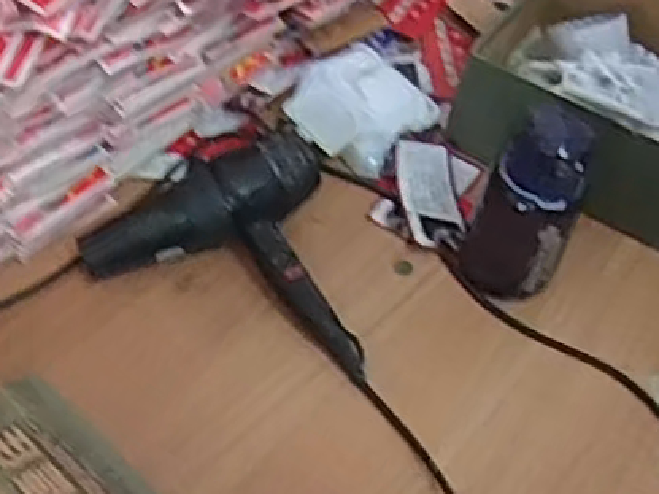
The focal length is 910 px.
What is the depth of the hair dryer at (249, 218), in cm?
86.9
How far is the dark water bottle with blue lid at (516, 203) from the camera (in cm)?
83.9
